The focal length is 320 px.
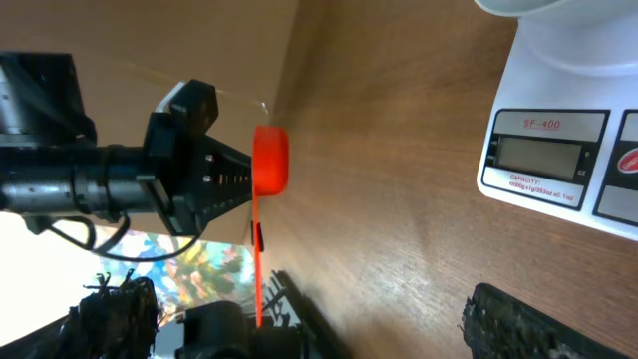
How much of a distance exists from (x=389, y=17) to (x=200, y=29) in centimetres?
56.7

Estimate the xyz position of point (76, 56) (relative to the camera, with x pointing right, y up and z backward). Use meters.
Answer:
(-0.554, 0.283, -0.739)

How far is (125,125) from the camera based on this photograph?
0.794m

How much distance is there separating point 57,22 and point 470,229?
926 millimetres

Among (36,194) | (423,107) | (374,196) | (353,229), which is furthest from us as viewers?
(353,229)

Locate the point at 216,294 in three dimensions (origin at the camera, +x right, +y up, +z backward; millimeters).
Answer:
(-751, -872, -2435)

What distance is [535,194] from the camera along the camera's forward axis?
20.0 centimetres

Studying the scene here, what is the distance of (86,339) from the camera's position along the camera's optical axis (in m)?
0.066

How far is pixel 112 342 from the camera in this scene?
0.076 meters

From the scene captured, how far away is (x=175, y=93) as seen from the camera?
0.306 meters

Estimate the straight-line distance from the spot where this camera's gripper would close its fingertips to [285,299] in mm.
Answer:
432

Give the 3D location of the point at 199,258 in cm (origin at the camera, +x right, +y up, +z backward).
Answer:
(-83.9, -57.3, -232.5)

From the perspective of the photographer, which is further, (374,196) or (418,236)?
(374,196)

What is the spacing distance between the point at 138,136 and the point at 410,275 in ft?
2.499

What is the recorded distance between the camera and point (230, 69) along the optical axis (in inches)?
33.58

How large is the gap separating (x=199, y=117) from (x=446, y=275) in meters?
0.256

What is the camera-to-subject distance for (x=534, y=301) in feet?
0.668

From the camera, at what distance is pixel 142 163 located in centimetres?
22.5

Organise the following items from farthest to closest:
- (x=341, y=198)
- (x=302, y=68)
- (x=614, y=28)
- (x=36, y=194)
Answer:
1. (x=302, y=68)
2. (x=341, y=198)
3. (x=36, y=194)
4. (x=614, y=28)

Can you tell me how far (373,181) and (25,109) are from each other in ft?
1.058

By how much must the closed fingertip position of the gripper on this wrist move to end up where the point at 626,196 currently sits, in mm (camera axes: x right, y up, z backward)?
(154, 26, -65)

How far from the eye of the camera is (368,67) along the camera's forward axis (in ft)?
1.512

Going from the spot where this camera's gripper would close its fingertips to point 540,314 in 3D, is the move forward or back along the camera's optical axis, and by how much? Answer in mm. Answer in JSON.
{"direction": "back", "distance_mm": 24}

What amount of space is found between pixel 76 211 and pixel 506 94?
330mm

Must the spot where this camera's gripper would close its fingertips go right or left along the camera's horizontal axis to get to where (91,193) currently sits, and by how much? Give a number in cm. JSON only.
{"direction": "left", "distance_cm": 16.8}

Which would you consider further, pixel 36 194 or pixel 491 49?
pixel 491 49

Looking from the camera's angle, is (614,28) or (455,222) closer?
(614,28)
